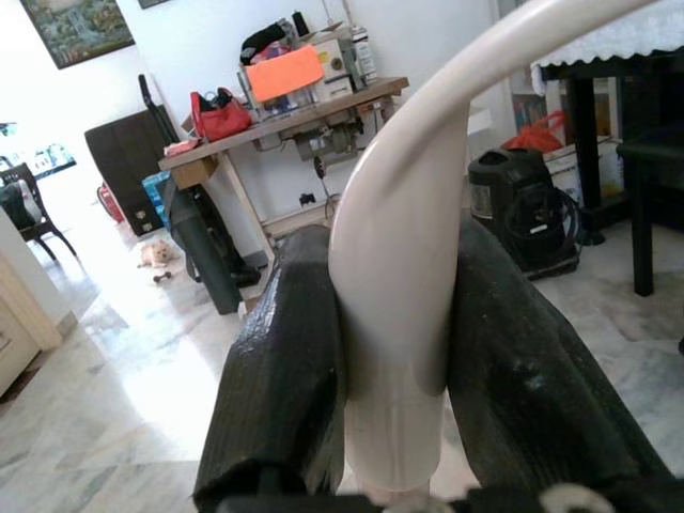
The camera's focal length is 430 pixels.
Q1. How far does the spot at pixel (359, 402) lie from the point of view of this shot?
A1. 3.2 in, roughly.

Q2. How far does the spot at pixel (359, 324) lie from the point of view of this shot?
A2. 2.7 in, roughly.

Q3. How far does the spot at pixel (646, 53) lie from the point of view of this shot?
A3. 36.4 in, roughly.

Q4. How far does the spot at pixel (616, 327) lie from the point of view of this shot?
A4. 42.9 in, roughly.

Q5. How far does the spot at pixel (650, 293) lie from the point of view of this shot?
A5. 45.7 in, roughly.

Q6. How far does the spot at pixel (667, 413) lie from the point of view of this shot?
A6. 34.0 in, roughly.

